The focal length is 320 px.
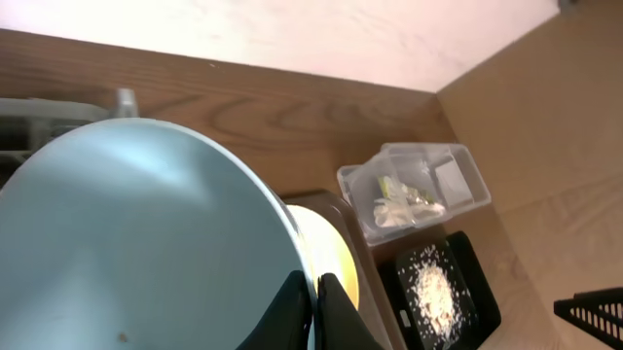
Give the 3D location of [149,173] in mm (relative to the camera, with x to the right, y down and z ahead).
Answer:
(-66, -1, 127)

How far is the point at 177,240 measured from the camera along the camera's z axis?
0.13 m

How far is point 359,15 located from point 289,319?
0.53 metres

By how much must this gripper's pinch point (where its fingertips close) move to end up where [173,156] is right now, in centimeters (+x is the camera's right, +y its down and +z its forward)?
(-5.5, -4.1, 3.0)

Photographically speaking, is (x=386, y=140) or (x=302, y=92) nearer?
(x=302, y=92)

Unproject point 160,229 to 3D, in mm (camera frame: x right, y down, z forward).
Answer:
(-65, 23, 133)

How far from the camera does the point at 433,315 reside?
21.21 inches

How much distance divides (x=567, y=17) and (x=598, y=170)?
378 millimetres

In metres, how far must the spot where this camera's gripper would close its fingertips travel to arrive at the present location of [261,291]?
0.04

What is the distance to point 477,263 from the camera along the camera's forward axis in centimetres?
63.9

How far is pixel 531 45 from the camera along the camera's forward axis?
0.81 meters

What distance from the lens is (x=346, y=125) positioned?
2.030 ft

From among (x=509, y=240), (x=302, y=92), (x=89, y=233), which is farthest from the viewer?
(x=509, y=240)

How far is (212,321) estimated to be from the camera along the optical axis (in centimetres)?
12.9

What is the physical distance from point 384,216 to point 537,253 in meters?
0.60

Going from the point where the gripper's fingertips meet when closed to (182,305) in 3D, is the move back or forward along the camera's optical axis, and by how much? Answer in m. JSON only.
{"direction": "forward", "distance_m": 0.037}

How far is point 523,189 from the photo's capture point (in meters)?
0.86

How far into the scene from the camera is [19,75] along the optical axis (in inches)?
12.02

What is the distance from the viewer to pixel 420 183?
27.43 inches

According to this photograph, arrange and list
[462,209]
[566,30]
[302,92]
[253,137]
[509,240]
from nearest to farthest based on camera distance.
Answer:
[253,137] → [302,92] → [462,209] → [566,30] → [509,240]

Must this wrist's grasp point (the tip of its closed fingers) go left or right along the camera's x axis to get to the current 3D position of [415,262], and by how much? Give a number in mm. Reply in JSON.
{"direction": "right", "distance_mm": 183}

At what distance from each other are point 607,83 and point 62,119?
1.01m

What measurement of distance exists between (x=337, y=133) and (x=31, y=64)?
0.43 m

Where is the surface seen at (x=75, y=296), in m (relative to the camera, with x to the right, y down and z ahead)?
(-0.091, 0.046, 0.119)

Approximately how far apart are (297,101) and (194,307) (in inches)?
18.29

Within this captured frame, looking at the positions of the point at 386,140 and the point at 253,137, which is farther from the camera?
the point at 386,140

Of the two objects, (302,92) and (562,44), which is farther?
(562,44)
